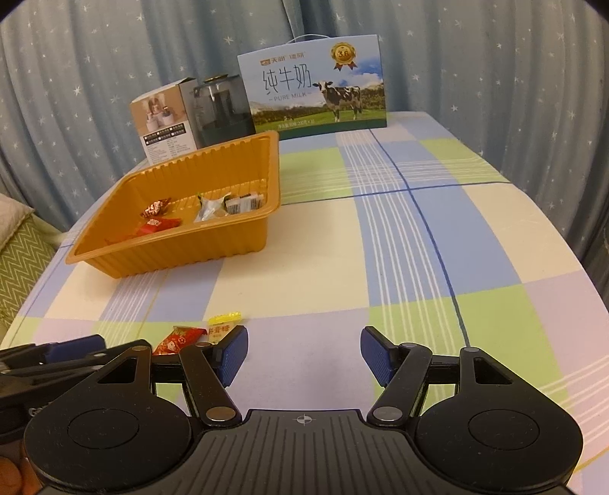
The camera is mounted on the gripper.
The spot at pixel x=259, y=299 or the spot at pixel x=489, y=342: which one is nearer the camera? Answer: The spot at pixel x=489, y=342
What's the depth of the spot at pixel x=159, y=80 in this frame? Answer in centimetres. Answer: Approx. 62.9 cm
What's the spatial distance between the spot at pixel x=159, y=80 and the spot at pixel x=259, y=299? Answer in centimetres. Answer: Approx. 78.2 cm
